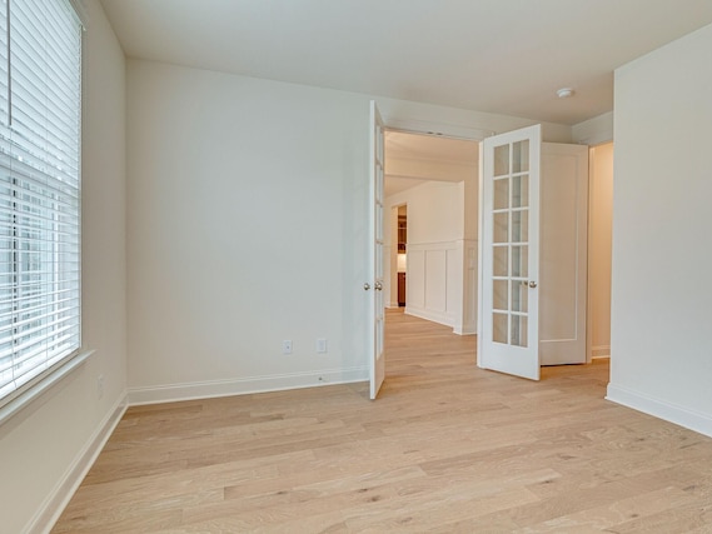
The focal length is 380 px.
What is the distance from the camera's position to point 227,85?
3138 millimetres

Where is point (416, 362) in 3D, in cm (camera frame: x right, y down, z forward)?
(66, 104, 417)

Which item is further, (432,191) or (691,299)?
(432,191)

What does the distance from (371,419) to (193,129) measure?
2574 mm

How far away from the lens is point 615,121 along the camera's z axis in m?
3.01

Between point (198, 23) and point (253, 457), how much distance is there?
8.71 ft

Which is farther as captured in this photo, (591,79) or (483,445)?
(591,79)

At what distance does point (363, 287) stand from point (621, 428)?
6.99 feet

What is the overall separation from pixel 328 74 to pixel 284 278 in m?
1.70

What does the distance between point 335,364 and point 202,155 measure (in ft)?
6.76

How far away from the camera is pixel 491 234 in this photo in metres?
3.83

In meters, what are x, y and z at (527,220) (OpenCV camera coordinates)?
(1.65, -0.44, 3.64)

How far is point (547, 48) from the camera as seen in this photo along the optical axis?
2.65m

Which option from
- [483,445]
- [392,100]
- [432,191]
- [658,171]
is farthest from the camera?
[432,191]

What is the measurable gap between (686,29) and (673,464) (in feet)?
8.76

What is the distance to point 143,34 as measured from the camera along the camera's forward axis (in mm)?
2602

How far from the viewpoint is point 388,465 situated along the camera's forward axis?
205cm

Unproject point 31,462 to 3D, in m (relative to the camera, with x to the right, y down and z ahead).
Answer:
(-1.23, 0.74, 1.51)

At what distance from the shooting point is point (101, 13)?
7.66 ft

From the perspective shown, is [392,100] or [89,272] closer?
[89,272]

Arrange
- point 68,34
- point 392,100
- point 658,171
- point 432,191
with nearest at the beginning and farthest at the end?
point 68,34 → point 658,171 → point 392,100 → point 432,191

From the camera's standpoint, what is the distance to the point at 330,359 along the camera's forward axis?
11.2ft

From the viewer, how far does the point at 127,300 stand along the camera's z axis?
9.66 ft
